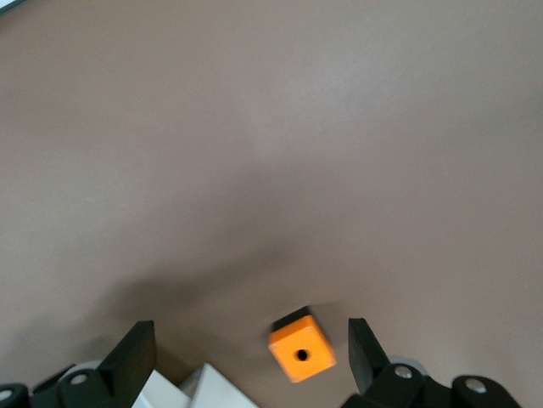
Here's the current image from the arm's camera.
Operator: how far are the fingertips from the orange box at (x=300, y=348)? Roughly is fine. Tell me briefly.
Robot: Roughly 371 mm.
